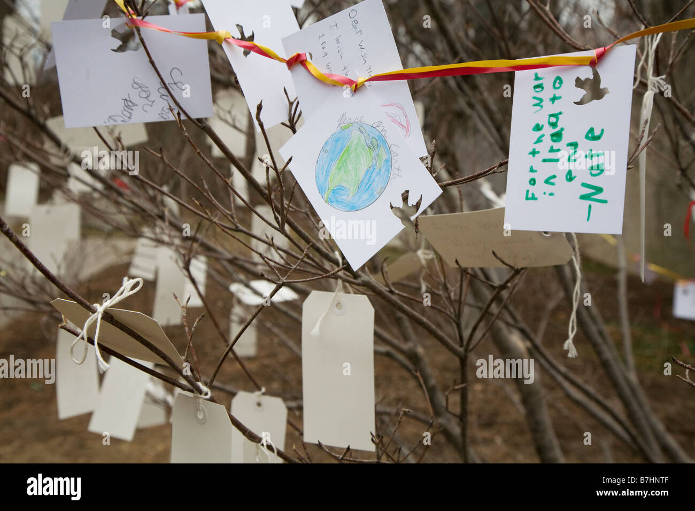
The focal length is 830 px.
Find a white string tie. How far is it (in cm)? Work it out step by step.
Pixel: (574, 304)
Edges: (570, 357), (576, 236)
Size in pixels = sqrt((576 - 570)^2 + (357 - 236)^2) = 121 px
Actual size: about 10.4 cm
Distance from the camera = focal length * actual size / size in pixels = 830 * 10.4 / 121 = 71.3 cm
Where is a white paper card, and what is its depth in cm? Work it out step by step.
Pixel: (570, 146)
Edges: (551, 229), (591, 51)
Size in pixels = sqrt((591 - 551)^2 + (229 - 51)^2) = 182 px
Actual size: about 13.3 cm
Distance from the camera = focal length * actual size / size in pixels = 830 * 13.3 / 182 = 60.7 cm
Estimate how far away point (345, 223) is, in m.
0.60
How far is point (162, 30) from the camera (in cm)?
64.1
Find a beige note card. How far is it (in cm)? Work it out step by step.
Pixel: (491, 237)
Edges: (419, 229), (571, 254)
Size in pixels = sqrt((571 - 419)^2 + (254 - 229)^2) = 154 px
Actual size: about 12.9 cm
Distance from the camera = focal length * actual size / size in pixels = 830 * 12.9 / 154 = 69.5 cm
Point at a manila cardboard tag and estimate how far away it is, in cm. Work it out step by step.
Pixel: (338, 370)
Edges: (332, 293), (340, 447)
Size in pixels = sqrt((340 - 332)^2 + (447 - 293)^2) = 154 px
Actual size: about 12.9 cm
Distance from the camera = focal length * actual size / size in pixels = 830 * 12.9 / 154 = 69.5 cm
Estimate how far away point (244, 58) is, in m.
0.64
